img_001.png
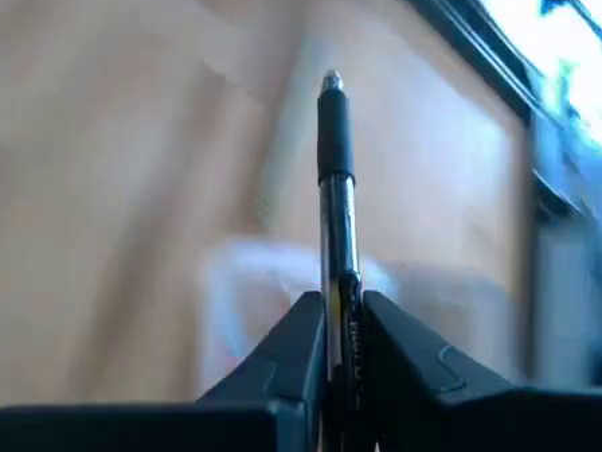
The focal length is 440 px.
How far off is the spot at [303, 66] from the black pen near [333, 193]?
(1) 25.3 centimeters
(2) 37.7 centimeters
1
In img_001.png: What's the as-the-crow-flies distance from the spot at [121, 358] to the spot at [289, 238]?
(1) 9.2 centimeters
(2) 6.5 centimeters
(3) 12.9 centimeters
3
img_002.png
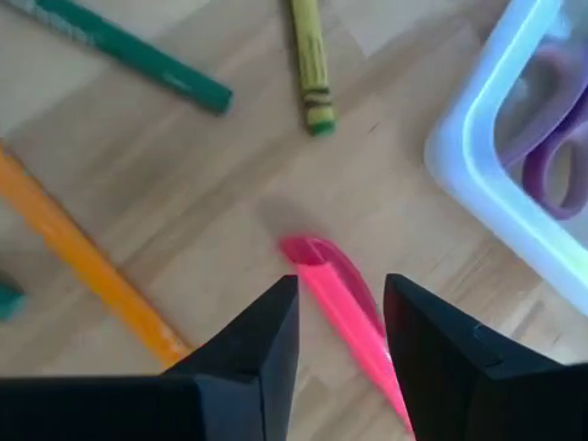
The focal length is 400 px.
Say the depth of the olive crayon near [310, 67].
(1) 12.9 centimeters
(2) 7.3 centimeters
1
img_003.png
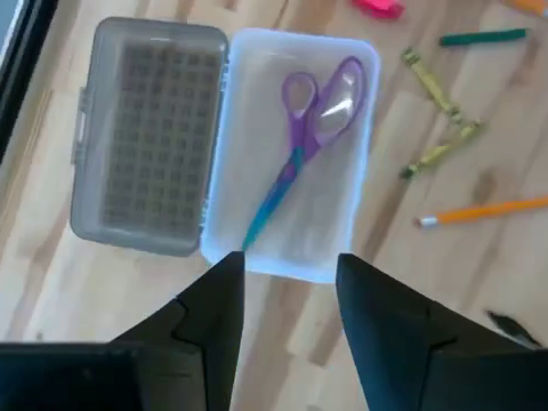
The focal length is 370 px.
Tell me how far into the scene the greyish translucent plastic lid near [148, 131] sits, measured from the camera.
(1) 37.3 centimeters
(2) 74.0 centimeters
1
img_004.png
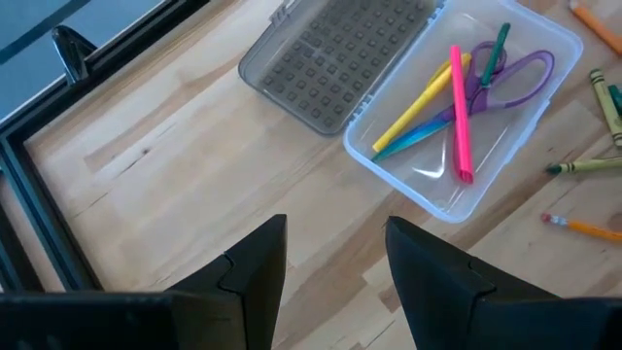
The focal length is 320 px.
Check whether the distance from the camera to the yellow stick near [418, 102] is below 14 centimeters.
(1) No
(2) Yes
1
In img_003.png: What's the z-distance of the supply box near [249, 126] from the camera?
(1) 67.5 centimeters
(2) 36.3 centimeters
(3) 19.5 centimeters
2
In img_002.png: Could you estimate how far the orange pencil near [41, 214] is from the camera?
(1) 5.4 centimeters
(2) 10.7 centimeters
2
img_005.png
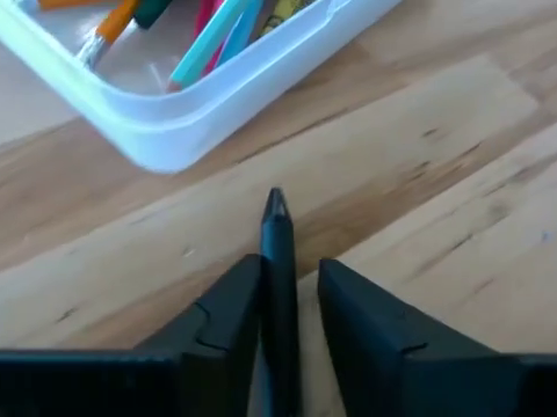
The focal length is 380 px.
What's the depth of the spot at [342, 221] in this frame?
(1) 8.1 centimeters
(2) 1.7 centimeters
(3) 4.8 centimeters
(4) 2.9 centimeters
1
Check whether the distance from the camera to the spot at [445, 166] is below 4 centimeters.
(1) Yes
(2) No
2
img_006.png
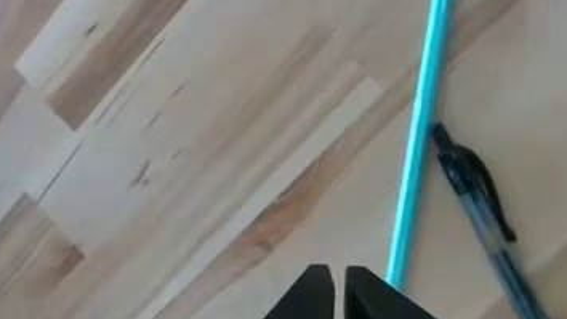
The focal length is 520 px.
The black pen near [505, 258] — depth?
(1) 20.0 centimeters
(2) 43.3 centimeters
1
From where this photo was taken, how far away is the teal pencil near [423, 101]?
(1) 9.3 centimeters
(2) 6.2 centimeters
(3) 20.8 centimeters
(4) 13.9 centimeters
3
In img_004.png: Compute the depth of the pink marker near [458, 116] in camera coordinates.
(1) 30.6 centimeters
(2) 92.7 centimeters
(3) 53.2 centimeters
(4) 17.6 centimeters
1
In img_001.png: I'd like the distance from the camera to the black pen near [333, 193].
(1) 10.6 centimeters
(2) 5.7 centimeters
1
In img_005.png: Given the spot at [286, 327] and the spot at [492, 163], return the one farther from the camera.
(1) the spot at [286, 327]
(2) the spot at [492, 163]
2
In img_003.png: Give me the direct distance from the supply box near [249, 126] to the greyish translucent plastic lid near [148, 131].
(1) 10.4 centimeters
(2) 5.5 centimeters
1
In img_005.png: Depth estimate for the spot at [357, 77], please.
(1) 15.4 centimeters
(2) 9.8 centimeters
2
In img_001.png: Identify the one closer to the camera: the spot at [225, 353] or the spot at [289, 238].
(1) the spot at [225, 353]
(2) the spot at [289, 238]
1
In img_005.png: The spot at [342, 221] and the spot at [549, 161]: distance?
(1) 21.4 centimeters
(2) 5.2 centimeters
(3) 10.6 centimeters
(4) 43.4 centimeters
2
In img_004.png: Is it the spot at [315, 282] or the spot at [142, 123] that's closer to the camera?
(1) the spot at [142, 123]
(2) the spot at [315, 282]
2
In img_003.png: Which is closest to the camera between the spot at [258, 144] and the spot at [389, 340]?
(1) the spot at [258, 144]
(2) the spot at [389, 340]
2
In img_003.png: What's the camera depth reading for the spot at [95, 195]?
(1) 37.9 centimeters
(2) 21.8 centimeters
1
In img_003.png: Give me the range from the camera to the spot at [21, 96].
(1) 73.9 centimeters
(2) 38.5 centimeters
2
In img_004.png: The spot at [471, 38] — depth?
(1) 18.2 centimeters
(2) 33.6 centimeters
2
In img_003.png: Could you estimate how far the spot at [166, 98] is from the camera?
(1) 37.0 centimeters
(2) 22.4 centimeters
1
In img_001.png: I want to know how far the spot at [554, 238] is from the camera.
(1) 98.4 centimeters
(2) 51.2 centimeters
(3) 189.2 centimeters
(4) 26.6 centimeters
2
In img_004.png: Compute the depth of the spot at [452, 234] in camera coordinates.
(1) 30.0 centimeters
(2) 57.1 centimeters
1
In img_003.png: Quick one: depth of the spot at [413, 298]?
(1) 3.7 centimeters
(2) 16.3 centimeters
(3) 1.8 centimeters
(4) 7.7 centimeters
4
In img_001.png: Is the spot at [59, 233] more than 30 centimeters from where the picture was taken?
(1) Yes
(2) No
2
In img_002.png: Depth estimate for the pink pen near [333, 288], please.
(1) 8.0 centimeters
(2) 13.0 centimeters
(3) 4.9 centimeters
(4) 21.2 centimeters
2
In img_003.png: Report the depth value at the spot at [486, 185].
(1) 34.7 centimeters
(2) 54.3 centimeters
1
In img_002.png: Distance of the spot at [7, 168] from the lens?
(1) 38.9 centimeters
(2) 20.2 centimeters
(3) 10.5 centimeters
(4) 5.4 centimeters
3
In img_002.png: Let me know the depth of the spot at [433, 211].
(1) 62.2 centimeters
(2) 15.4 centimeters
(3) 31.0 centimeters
2
